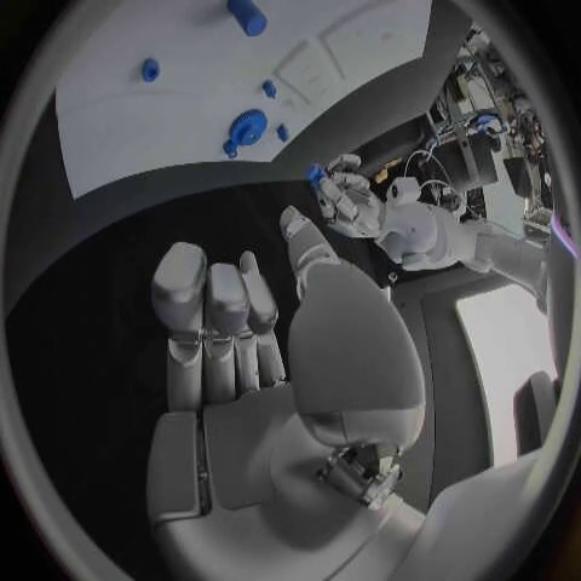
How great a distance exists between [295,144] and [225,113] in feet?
0.808

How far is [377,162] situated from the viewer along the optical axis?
1.146 m

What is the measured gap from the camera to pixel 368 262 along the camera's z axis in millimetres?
2603

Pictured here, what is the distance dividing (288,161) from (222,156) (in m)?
0.255

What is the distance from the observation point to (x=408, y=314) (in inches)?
77.80

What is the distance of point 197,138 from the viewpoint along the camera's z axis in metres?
0.169

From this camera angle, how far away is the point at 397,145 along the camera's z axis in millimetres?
895

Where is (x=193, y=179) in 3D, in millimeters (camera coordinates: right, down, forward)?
(-176, -167, 254)

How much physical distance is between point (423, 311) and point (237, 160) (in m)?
2.521

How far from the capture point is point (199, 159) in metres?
0.210

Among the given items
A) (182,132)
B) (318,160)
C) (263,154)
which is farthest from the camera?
(318,160)

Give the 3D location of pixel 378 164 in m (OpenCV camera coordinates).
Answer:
(0.845, -0.922, 1.193)

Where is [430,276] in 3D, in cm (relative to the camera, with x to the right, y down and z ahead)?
(229.6, -16.6, 200.2)

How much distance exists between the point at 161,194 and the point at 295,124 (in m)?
0.273

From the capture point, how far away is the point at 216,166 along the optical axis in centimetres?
26.3

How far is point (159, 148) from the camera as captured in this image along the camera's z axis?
137mm

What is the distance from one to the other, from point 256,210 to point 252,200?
4.6 centimetres

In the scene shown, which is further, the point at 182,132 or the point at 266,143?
the point at 266,143

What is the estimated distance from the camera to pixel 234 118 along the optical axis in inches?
6.82

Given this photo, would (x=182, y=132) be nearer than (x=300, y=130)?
Yes

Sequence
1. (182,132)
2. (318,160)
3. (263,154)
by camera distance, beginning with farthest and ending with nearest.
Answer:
(318,160) → (263,154) → (182,132)

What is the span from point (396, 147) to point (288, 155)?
114.0 centimetres

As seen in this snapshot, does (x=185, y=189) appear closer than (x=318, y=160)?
Yes
